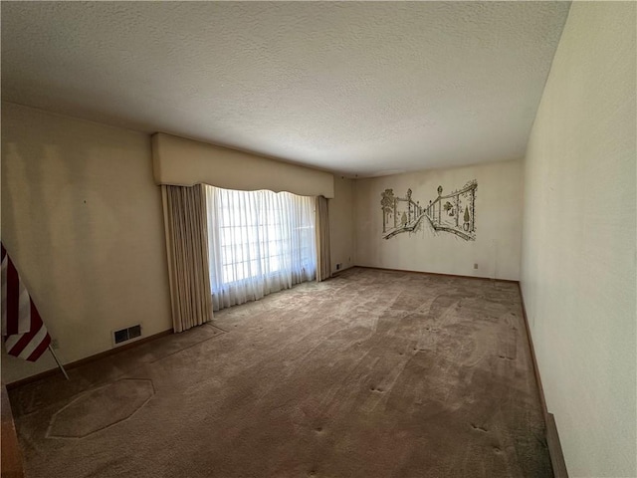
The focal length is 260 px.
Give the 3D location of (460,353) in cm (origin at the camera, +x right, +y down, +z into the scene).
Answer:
(134, 108, 244)

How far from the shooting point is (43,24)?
1.22m

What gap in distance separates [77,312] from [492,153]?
5605mm

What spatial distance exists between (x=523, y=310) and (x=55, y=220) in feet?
17.3

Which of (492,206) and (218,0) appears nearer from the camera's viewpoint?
(218,0)

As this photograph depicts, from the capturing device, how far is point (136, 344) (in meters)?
2.76

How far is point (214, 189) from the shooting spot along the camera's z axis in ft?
11.8

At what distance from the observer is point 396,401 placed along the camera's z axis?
6.01 ft

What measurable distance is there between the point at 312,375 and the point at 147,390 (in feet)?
4.27

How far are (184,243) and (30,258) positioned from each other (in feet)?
4.09

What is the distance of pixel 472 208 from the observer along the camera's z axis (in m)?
5.07

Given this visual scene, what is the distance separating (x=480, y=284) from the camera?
4750 mm

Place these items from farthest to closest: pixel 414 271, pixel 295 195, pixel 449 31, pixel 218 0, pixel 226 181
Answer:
pixel 414 271 > pixel 295 195 > pixel 226 181 > pixel 449 31 > pixel 218 0

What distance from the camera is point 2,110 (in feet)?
6.63

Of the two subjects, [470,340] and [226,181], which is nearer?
[470,340]

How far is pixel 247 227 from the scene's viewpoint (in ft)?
13.3

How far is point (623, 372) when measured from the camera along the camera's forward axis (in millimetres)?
673

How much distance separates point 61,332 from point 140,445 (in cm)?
152

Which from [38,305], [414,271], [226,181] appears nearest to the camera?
[38,305]

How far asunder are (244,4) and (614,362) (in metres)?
1.83

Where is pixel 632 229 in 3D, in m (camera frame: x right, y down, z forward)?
(0.80, -0.02, 0.66)

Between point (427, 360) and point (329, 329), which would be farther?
point (329, 329)

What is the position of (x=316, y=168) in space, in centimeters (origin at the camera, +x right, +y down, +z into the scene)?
(-5, -136, 501)
